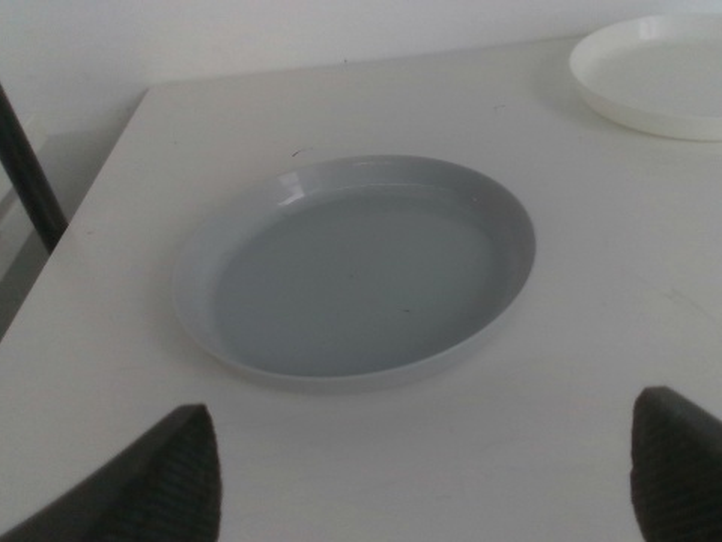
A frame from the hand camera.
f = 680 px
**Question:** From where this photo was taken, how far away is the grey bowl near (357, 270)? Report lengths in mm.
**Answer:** Roughly 380 millimetres

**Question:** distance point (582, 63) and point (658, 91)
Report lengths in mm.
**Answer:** Roughly 67 millimetres

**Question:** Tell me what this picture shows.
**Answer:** A shallow, empty grey dish sits on a white table between two dark gripper fingers, with a white dish partly visible at the upper right.

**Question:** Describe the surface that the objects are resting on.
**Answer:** They rest on a plain white tabletop with a few small marks, next to a pale wall.

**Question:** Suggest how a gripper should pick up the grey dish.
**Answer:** Pinch its raised rim gently.

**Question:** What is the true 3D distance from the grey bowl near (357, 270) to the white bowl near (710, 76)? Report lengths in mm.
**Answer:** Roughly 333 millimetres

